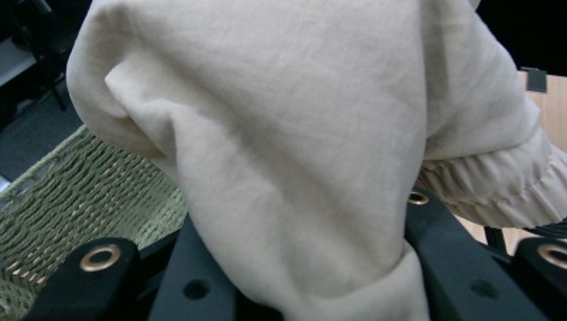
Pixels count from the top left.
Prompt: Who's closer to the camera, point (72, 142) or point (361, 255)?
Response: The closer one is point (361, 255).

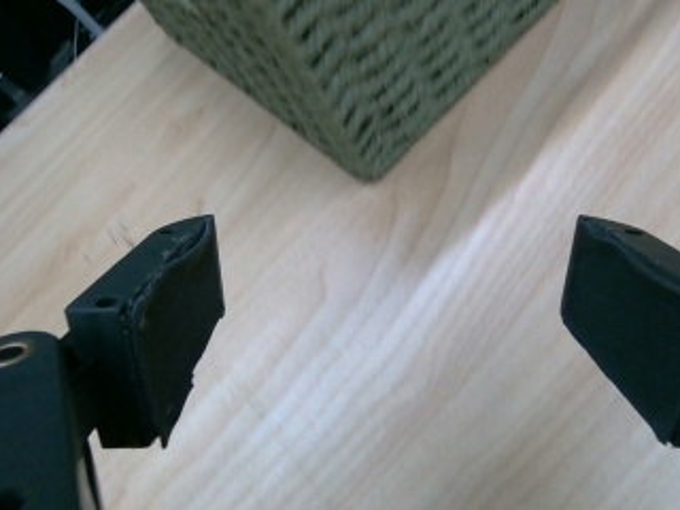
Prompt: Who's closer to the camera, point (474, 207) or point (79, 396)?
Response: The closer one is point (79, 396).

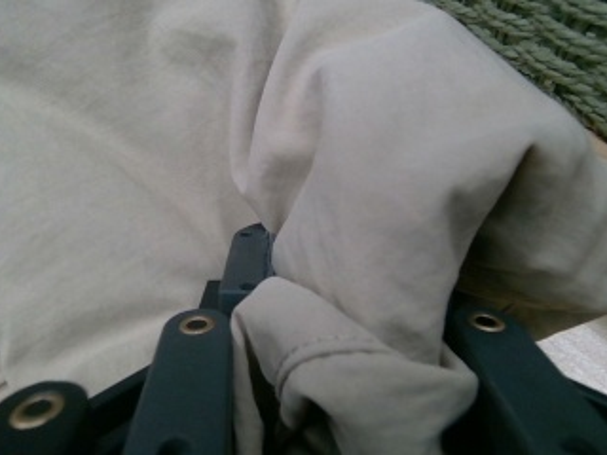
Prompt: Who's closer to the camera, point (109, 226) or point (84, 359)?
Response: The closer one is point (84, 359).

